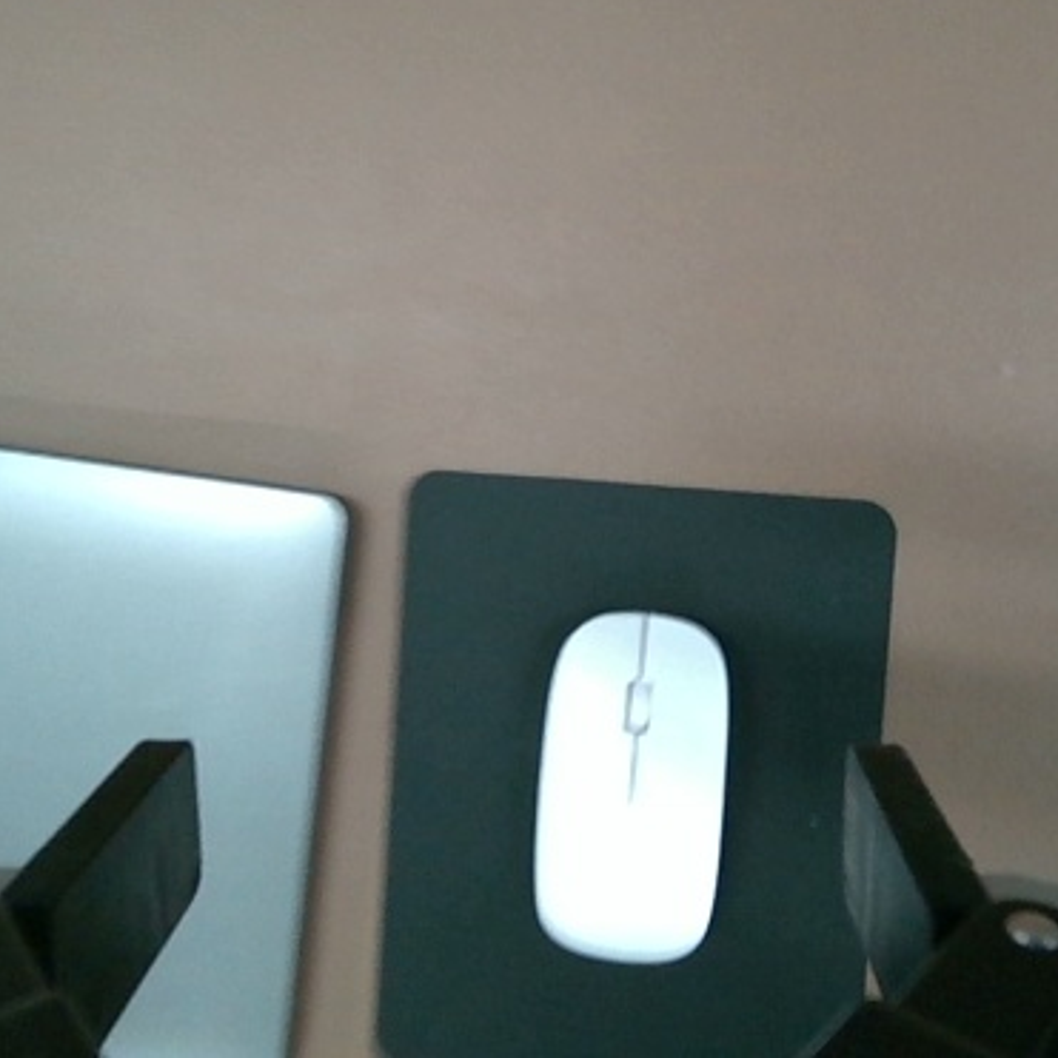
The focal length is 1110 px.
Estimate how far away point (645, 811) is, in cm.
35.8
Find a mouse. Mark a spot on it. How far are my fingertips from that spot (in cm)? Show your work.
Where the fingertips would meet: pixel (521, 803), depth ≈ 16.4 cm
Mouse: pixel (634, 708), depth ≈ 35.9 cm
Forward = object depth - fingertip depth = 35.9 - 16.4 = 19.5 cm
Right of the fingertips ≈ 2.5 cm
Down from the fingertips ≈ 4.3 cm
Straight-line distance = √(forward² + right² + down²) = √(19.5² + 2.5² + 4.3²) = 20.1 cm
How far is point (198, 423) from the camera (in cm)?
38.1
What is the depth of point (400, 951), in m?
0.376
